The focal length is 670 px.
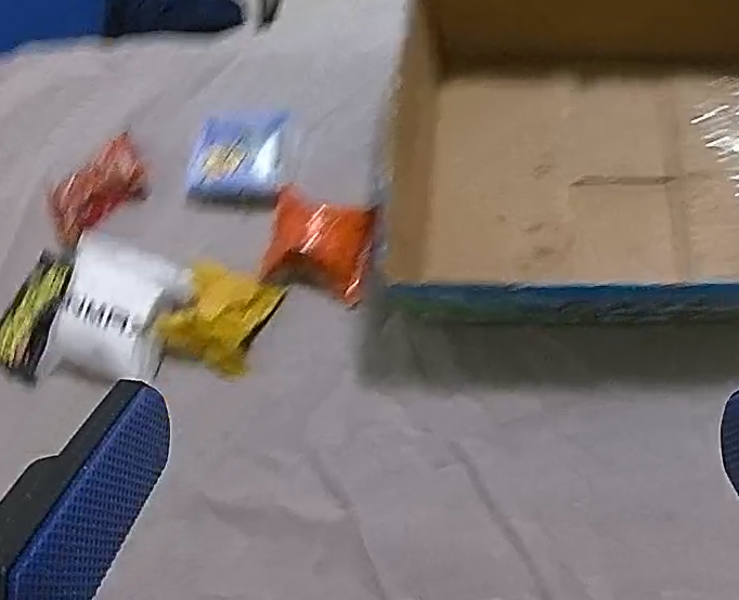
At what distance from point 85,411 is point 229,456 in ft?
0.489

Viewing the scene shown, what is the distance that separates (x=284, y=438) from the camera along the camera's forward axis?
0.510m

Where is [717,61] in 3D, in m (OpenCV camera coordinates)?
(0.300, -0.200, 0.494)

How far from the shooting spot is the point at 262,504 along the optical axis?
49.6 cm

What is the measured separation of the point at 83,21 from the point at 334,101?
69.6 centimetres

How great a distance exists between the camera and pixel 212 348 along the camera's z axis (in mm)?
539

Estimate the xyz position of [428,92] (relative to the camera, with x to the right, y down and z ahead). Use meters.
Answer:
(0.048, -0.171, 0.533)

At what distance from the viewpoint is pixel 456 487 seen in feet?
1.542

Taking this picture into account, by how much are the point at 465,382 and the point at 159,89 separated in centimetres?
43.9

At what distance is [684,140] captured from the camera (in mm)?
506

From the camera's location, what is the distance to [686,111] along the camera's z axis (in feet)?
1.672

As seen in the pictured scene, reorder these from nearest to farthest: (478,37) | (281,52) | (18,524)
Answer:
(18,524) → (478,37) → (281,52)

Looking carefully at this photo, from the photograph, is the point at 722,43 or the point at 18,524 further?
the point at 722,43

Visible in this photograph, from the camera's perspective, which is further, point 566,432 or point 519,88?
point 519,88

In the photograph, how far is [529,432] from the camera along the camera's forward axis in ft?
1.547

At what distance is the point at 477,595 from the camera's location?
0.440m

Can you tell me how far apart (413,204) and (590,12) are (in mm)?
208
